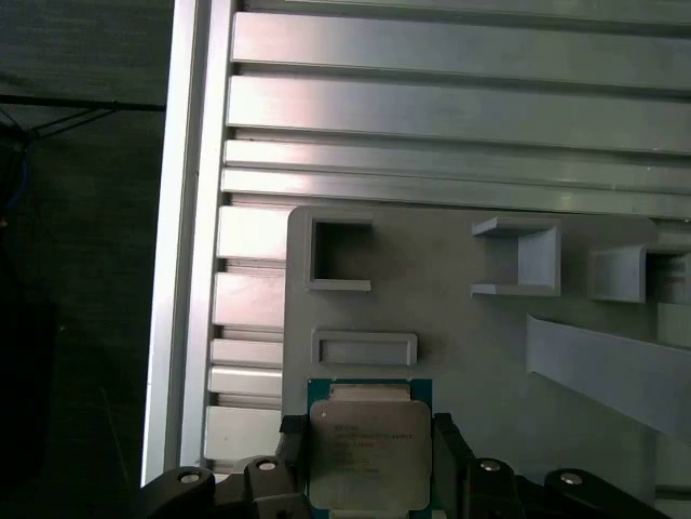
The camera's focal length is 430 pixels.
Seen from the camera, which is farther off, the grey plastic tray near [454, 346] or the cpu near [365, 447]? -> the grey plastic tray
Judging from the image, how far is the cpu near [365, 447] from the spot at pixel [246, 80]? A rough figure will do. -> approximately 22 centimeters
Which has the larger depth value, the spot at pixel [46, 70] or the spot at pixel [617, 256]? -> the spot at pixel [46, 70]
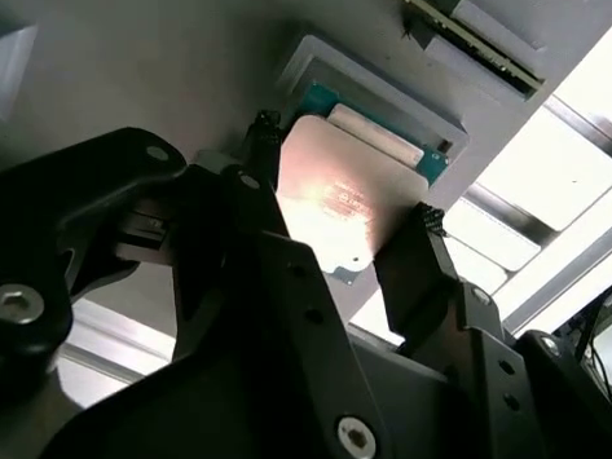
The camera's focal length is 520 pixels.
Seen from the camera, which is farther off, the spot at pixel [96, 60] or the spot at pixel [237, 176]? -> the spot at pixel [96, 60]
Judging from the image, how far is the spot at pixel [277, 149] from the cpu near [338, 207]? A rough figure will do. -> approximately 3 centimeters
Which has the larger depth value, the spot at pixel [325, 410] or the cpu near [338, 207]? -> the cpu near [338, 207]
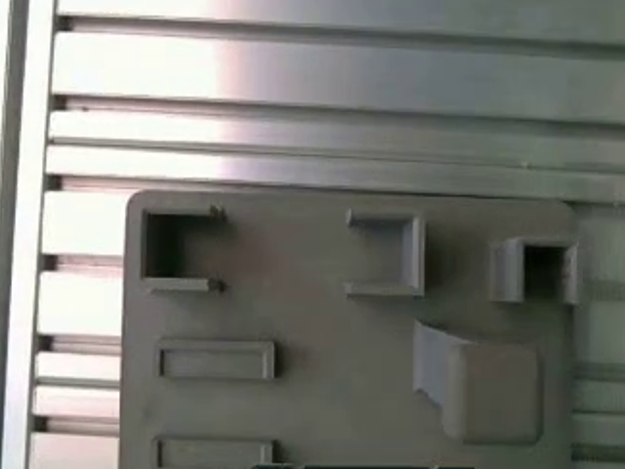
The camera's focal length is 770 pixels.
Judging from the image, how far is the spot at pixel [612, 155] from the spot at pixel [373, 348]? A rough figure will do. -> approximately 15 centimeters
